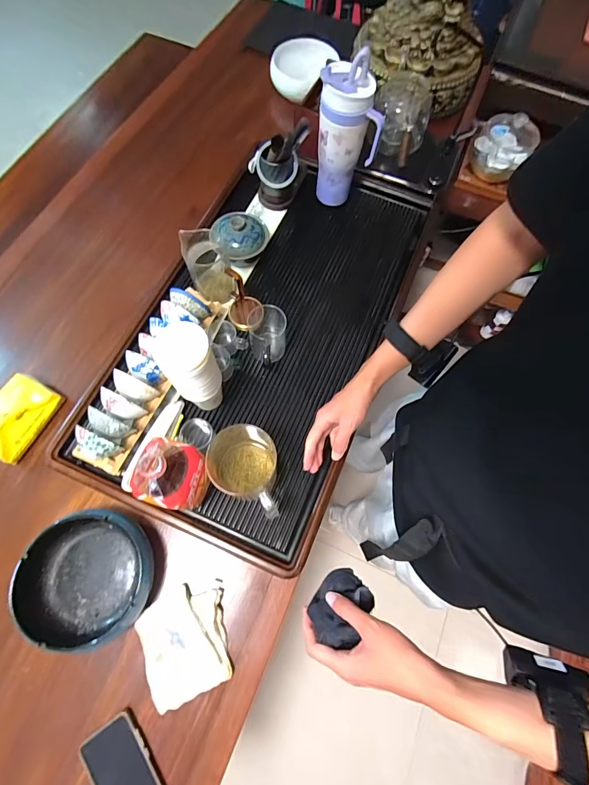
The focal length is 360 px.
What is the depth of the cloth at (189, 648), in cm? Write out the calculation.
Edge pixels: (172, 587), (196, 698)
Physical size: about 18.2 cm
Apparent size = sqrt((196 - 172)^2 + (698 - 587)^2) = 114 px
Distance from the camera = focal length * physical size / apparent size = 360 * 18.2 / 114 = 57.5 cm
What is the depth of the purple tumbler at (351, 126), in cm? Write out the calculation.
Edge pixels: (354, 57), (347, 198)
Physical size: about 29.3 cm
Apparent size = sqrt((354 - 347)^2 + (198 - 57)^2) = 141 px
Distance from the camera = focal length * physical size / apparent size = 360 * 29.3 / 141 = 74.8 cm
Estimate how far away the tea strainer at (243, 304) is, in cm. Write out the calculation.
Edge pixels: (235, 270), (239, 330)
Physical size: about 11.7 cm
Apparent size = sqrt((239 - 235)^2 + (330 - 270)^2) = 60 px
Distance from the camera = focal length * physical size / apparent size = 360 * 11.7 / 60 = 70.2 cm
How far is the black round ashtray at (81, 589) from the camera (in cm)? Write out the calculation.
Edge pixels: (10, 581), (154, 580)
Physical size: about 23.4 cm
Apparent size = sqrt((154 - 10)^2 + (581 - 580)^2) = 144 px
Distance from the camera = focal length * physical size / apparent size = 360 * 23.4 / 144 = 58.5 cm
